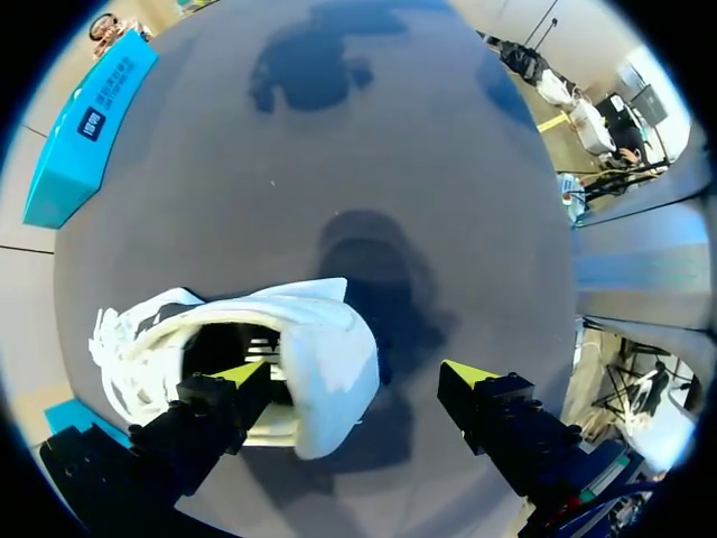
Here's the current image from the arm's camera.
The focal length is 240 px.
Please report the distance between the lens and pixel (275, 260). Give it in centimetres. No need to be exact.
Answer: The camera is 18 cm from pixel (275, 260).
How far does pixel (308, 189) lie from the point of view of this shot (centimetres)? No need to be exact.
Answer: Approximately 18 cm.
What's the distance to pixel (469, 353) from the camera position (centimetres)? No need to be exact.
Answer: The camera is 18 cm from pixel (469, 353).
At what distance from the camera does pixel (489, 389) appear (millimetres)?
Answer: Roughly 62 mm from the viewpoint.
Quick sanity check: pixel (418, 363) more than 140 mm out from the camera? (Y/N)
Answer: Y
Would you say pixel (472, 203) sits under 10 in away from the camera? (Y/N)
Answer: Y
